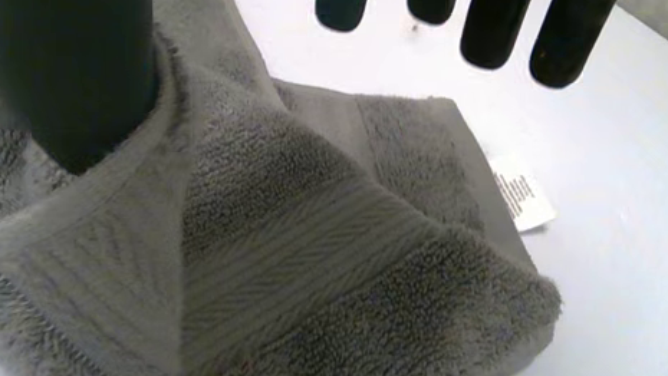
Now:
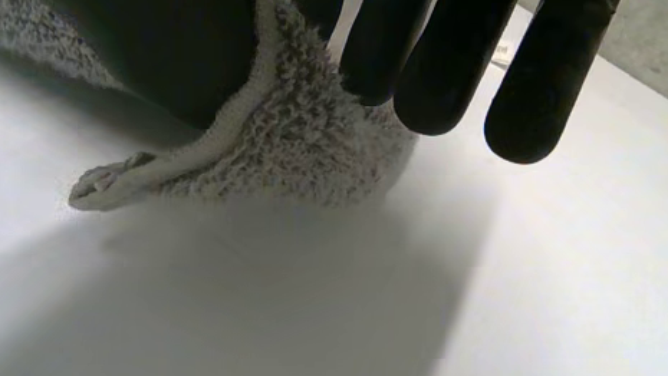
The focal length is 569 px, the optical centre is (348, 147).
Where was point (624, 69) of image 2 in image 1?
out of view
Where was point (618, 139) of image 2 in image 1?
out of view
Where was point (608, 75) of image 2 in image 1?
out of view
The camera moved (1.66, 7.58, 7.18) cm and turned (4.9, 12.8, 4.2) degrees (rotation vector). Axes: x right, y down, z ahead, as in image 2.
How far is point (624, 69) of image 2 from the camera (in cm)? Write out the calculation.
Match in image 1: out of view, so can't triangulate
Depth by eye ~ 59.6 cm
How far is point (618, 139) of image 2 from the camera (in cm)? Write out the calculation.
Match in image 1: out of view, so can't triangulate
Depth by eye ~ 44.4 cm
